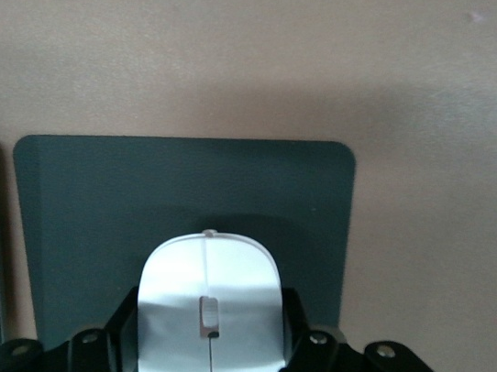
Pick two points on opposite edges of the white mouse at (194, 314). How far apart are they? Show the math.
Physical span ~ 5.3 cm
Endpoints: (139, 315), (282, 314)
Span in pixels = sqrt((282 - 139)**2 + (315 - 314)**2) = 143 px
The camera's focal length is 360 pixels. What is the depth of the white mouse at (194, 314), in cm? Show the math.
Distance from the camera = focal length * physical span / span in pixels = 360 * 5.3 / 143 = 13.3 cm
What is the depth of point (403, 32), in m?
0.152
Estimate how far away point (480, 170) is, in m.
0.165
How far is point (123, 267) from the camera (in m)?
0.180
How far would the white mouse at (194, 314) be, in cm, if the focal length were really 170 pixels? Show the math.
Distance from the camera = focal length * physical span / span in pixels = 170 * 5.3 / 143 = 6.3 cm
